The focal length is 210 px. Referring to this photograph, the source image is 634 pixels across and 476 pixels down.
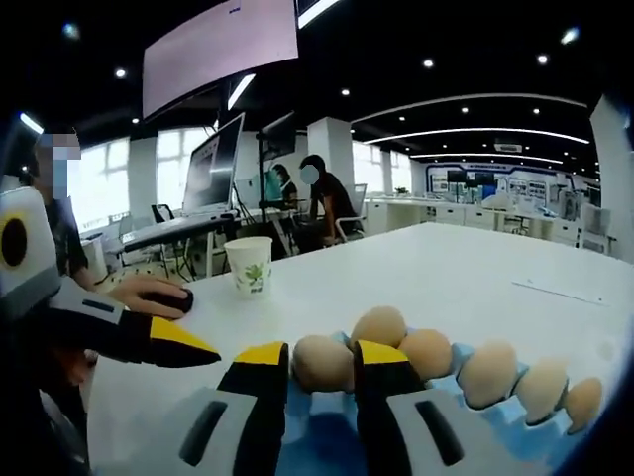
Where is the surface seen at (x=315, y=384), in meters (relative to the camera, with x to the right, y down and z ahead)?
(-0.003, 0.081, 0.104)

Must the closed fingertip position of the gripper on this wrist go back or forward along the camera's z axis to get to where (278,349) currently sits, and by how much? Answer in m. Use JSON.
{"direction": "back", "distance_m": 0.037}

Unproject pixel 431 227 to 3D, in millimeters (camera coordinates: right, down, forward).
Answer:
(465, -77, 787)

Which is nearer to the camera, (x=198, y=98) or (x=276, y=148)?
(x=276, y=148)

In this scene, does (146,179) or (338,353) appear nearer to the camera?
(338,353)

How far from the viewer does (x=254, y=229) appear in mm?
1942

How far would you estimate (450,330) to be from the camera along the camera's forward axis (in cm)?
18.6

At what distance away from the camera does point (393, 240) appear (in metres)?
0.603

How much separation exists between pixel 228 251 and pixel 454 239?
63.0 centimetres

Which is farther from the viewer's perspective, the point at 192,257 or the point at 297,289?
the point at 192,257

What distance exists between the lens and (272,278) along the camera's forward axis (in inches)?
14.83

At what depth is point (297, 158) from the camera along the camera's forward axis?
4.897 meters

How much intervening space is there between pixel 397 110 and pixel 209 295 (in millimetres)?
4852

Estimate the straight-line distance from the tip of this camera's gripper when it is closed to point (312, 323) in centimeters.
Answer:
11.2

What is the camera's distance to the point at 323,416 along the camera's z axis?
81 mm

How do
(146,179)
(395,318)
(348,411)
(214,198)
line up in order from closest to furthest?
(348,411), (395,318), (214,198), (146,179)

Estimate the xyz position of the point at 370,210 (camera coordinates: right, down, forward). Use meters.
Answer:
(0.798, -0.555, 3.195)

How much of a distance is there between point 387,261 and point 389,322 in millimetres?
309

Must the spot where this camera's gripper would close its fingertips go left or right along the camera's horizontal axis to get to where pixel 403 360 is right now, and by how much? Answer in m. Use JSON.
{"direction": "right", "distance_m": 0.027}

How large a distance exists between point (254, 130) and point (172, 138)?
76.92 inches

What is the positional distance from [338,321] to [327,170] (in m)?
4.175

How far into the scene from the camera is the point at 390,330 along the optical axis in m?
0.133

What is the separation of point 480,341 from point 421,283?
0.163 meters

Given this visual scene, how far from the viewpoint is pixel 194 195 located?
1.819 feet

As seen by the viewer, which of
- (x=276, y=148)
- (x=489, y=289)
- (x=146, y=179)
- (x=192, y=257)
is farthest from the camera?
(x=146, y=179)

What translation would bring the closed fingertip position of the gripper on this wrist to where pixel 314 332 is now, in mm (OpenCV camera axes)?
(-17, 39, 87)

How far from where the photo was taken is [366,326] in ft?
0.472
